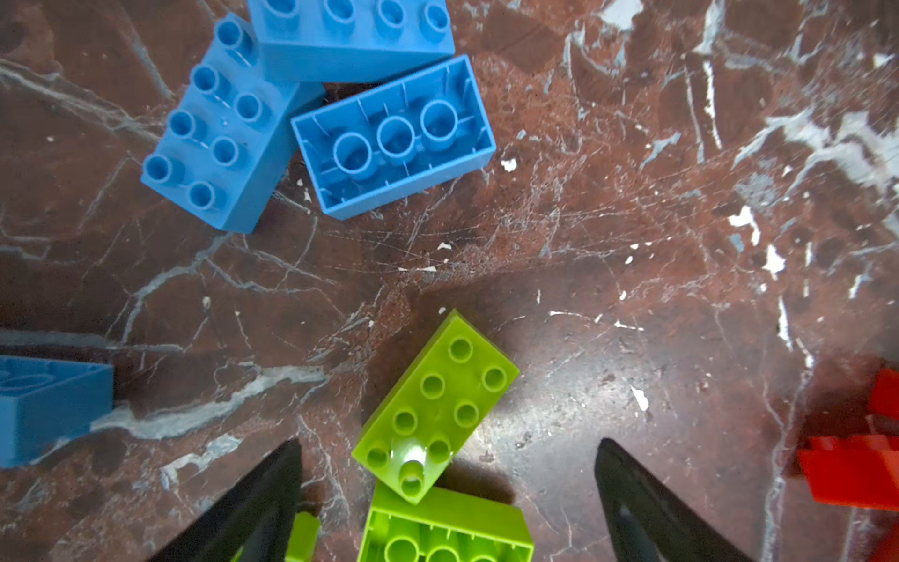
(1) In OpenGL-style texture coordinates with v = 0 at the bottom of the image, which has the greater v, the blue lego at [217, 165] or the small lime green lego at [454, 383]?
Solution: The blue lego
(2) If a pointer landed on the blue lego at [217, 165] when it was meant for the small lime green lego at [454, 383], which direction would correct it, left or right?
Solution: Right
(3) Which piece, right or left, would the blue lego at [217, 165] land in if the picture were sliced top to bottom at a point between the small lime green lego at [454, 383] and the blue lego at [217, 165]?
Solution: Left
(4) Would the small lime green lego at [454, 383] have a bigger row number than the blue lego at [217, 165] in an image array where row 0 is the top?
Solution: Yes
